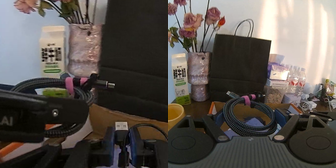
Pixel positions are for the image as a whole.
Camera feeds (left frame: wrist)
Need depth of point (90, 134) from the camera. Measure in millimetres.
405 mm.
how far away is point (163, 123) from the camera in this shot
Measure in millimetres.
307 mm.
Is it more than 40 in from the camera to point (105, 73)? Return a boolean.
False
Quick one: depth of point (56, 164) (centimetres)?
7.7 cm.
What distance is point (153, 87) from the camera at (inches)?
16.4 in.
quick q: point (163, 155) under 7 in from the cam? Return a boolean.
True
